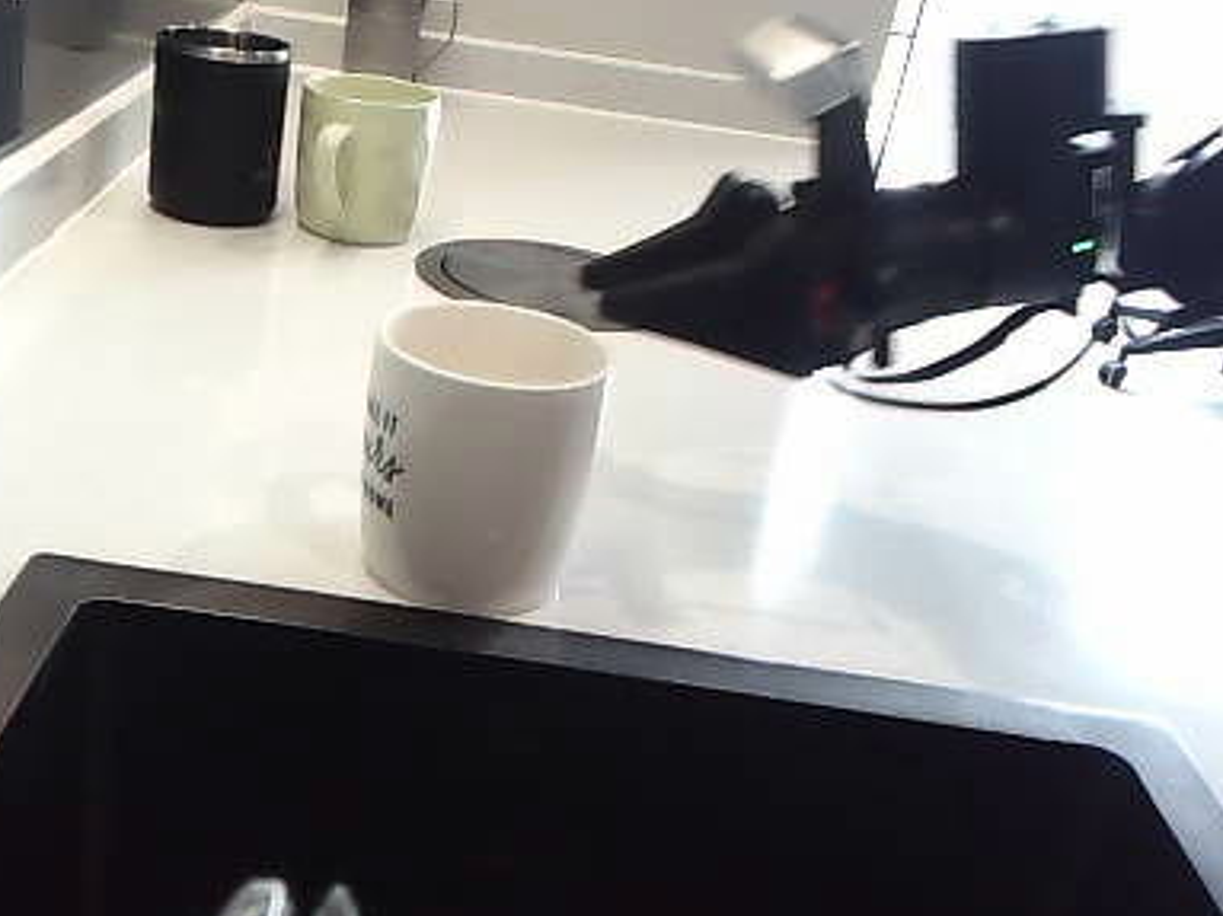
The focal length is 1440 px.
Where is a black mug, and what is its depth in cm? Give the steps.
Position in the image: (215, 126)
Edge pixels: (151, 121), (281, 133)
Apparent size = √((281 - 151)² + (133 - 121)²) = 131 px
Real size ≈ 8.0 cm
Distance = focal length · real size / apparent size = 1440 · 8.0 / 131 = 87.9 cm
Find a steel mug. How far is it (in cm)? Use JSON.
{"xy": [397, 17], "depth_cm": 129.3}
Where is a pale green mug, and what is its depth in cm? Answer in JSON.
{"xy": [365, 157], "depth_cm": 87.3}
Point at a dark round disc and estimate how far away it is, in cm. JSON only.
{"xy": [509, 272], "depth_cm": 88.7}
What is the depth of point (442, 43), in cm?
135.9
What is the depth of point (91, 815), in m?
0.49
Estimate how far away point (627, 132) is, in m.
1.32
